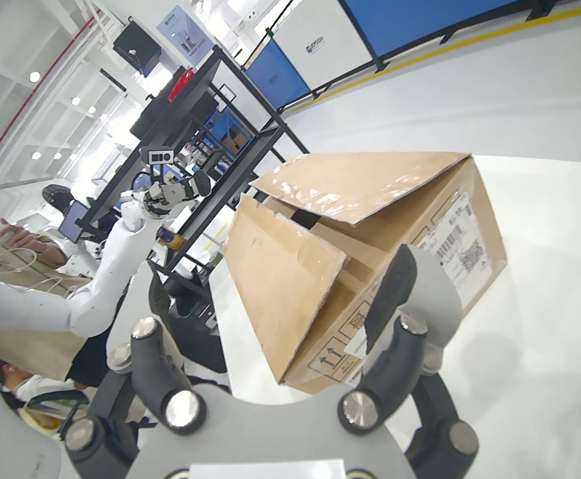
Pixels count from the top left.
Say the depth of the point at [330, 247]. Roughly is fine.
The point at [330, 247] sits about 19 centimeters away.
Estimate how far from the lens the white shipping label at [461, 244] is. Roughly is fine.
The camera is 22 centimeters from the white shipping label at [461, 244].
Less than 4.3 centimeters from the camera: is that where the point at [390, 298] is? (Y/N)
N
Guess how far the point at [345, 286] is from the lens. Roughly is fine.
It's about 20 centimeters away.
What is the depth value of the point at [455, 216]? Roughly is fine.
I'd estimate 20 centimeters.
